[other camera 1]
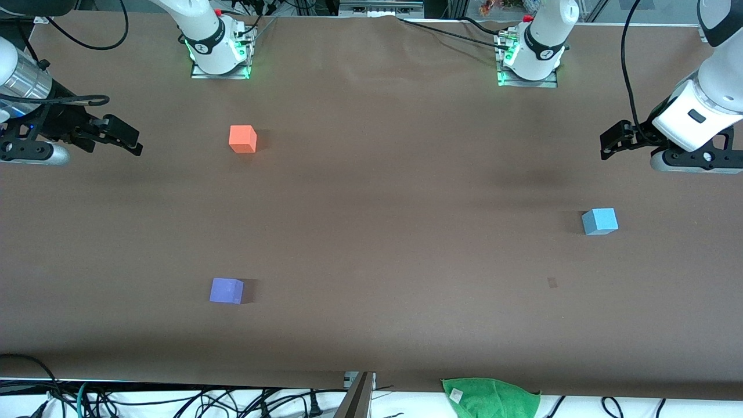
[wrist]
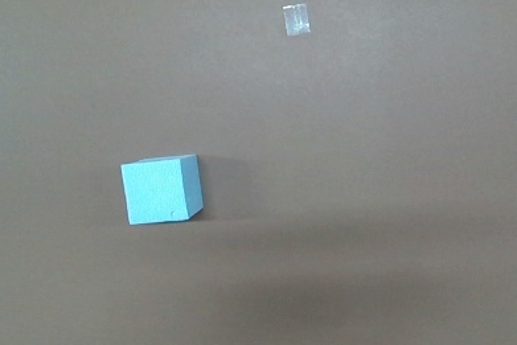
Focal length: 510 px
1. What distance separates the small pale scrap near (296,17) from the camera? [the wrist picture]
525 mm.
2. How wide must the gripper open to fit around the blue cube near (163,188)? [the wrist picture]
77 mm.
